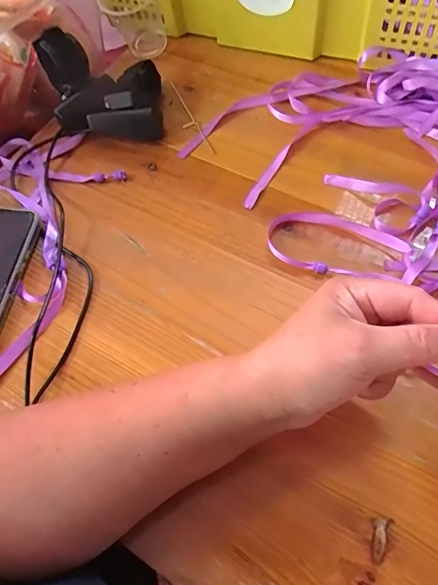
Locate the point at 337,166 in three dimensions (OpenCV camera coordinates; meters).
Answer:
(0.112, -0.119, 0.426)

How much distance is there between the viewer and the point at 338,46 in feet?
1.639

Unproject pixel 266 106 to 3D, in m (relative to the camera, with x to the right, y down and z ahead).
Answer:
(0.049, -0.195, 0.471)

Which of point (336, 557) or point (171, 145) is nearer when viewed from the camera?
point (336, 557)

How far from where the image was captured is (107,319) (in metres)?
0.360

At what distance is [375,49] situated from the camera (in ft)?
1.516

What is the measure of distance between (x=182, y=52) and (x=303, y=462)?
493 mm

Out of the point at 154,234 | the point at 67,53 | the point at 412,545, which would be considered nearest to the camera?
the point at 412,545

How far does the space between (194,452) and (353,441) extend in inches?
4.58

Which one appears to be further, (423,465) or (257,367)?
(423,465)

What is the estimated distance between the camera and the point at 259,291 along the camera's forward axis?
36.6 centimetres

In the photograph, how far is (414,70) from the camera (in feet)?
1.468

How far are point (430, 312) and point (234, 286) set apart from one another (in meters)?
0.163

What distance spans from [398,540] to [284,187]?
28.9 cm

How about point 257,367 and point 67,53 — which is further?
point 67,53

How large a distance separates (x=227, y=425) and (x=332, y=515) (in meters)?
0.100

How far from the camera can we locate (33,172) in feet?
1.489

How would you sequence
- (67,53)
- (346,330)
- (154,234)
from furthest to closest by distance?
1. (67,53)
2. (154,234)
3. (346,330)

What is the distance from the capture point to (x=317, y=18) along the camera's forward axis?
46.4 centimetres

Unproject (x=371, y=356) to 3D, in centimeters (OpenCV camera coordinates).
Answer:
(7.6, 3.2, 22.6)

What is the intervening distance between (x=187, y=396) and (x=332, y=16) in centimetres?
43.3

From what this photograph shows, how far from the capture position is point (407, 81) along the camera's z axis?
437 mm

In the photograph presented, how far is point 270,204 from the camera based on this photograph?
1.338ft
